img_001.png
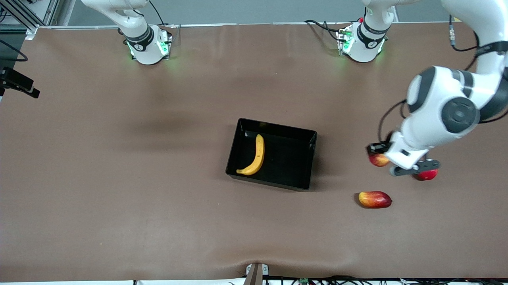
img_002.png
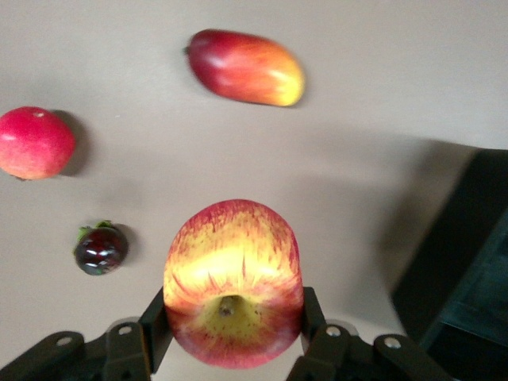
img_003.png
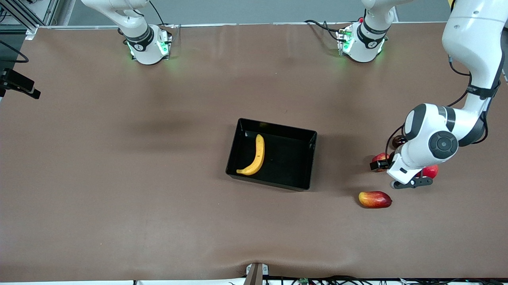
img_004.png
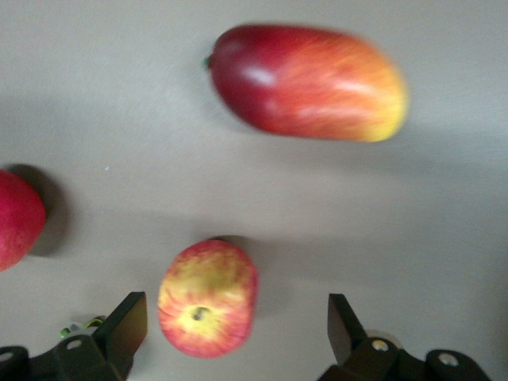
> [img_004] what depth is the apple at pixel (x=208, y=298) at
approximately 19.2 centimetres
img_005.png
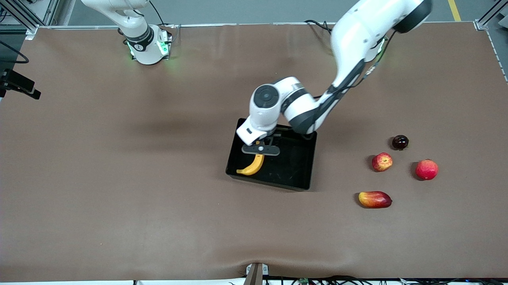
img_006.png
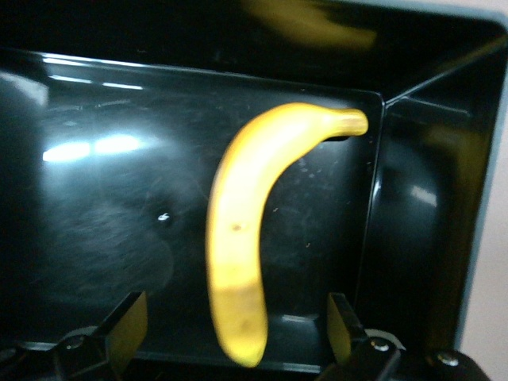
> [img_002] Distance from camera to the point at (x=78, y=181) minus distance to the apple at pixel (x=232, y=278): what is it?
approximately 26.5 centimetres
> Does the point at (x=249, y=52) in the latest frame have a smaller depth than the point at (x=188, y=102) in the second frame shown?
yes
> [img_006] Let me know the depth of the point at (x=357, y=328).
approximately 11.8 centimetres
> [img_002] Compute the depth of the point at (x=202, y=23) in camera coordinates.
approximately 33.1 centimetres
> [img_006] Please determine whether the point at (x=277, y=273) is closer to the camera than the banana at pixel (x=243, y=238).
no
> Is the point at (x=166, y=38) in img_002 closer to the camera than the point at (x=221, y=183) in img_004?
no
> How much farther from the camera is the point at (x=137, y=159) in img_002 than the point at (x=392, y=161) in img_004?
15.2 centimetres
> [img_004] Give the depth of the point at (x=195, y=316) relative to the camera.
approximately 19.4 centimetres
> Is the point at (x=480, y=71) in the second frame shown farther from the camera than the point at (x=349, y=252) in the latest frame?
yes
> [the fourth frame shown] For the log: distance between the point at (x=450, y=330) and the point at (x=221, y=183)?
approximately 22.2 centimetres
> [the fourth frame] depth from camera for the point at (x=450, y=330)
approximately 25.0 centimetres
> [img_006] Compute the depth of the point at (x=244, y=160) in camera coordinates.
approximately 18.5 centimetres
